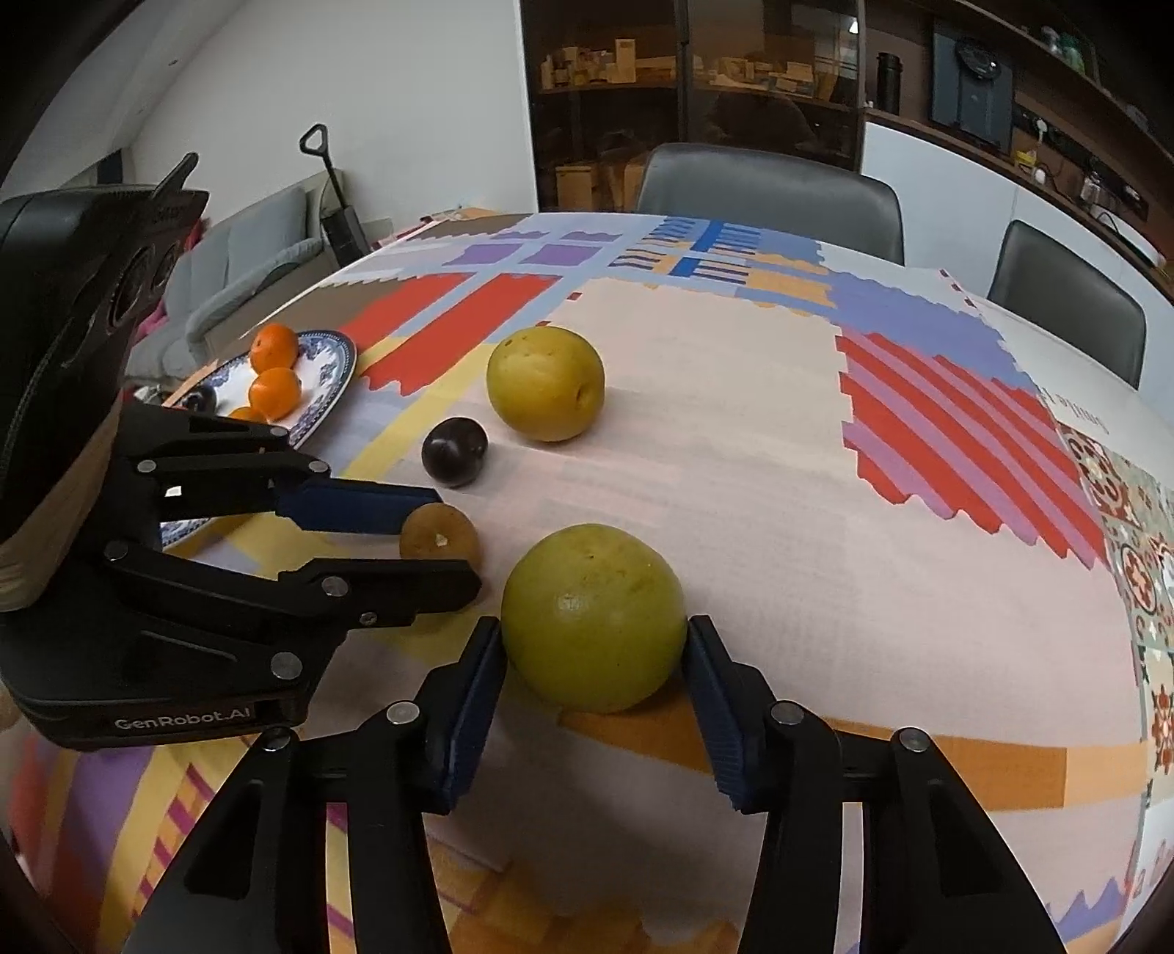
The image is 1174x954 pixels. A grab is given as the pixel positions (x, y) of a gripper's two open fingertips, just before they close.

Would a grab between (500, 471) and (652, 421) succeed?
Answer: No

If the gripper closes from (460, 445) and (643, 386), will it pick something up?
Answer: Yes

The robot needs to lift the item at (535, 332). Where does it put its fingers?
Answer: [[474, 425], [621, 387]]

